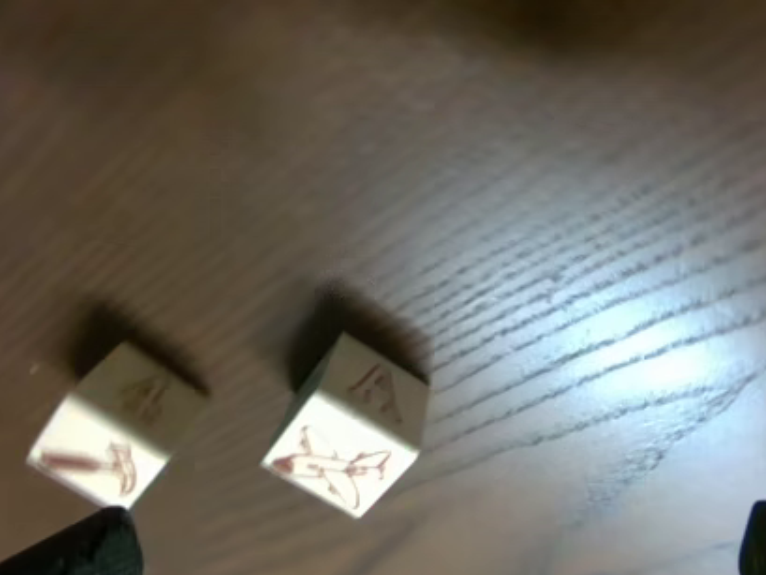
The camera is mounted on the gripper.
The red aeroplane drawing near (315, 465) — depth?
roughly 15.2 cm
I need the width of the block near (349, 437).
roughly 3.2 cm
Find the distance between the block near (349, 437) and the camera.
roughly 14.6 cm
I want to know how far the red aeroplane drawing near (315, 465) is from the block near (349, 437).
roughly 1.4 cm
